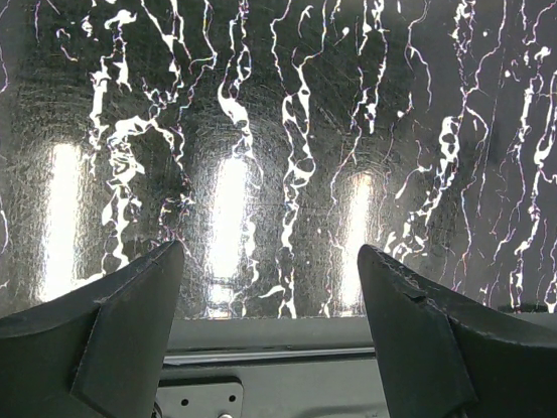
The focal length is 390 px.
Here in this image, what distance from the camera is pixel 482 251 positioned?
16.59 inches

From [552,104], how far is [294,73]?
303 mm

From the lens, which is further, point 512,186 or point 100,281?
point 512,186

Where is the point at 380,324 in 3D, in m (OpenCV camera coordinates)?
(0.031, 0.036, 0.122)

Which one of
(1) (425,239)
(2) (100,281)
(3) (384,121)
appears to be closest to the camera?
(2) (100,281)

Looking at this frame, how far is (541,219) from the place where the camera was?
0.444 metres

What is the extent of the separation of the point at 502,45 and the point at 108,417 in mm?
457

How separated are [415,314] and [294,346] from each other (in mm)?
293

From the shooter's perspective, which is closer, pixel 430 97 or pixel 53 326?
pixel 53 326

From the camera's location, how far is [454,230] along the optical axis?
1.329 feet

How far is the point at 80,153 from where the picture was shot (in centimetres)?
28.2

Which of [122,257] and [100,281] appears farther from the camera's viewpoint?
[122,257]

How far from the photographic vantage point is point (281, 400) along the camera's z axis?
14.30 inches

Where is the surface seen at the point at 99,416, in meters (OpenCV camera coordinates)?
(-0.036, 0.042, 0.078)

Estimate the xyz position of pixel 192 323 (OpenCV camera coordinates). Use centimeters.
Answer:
(-7.2, 9.7, 33.1)

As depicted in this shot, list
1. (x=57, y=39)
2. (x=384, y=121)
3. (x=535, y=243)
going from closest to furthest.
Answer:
1. (x=57, y=39)
2. (x=384, y=121)
3. (x=535, y=243)

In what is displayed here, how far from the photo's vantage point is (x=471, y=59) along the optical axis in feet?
1.254

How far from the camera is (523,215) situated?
43.4 centimetres

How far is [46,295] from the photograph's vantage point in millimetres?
289

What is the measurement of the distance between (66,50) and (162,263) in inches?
8.97

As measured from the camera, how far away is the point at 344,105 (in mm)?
345

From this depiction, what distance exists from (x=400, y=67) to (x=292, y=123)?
0.118 m

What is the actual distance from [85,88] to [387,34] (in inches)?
10.13
